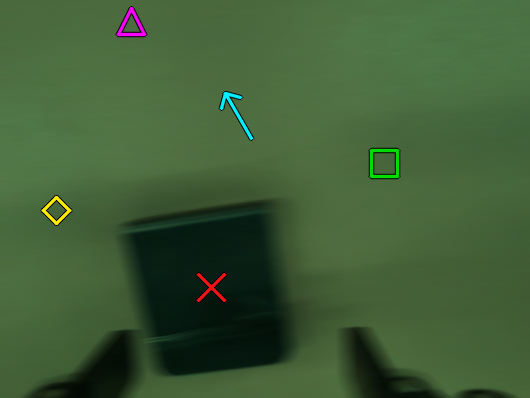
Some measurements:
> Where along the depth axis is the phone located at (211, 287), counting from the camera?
0.168 metres
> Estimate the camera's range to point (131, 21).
0.166 metres
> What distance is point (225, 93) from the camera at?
0.170 metres
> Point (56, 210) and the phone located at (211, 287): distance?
0.090 metres
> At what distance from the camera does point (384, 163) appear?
0.174 metres
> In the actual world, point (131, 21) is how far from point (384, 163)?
0.136 metres
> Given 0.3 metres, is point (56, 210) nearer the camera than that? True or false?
true
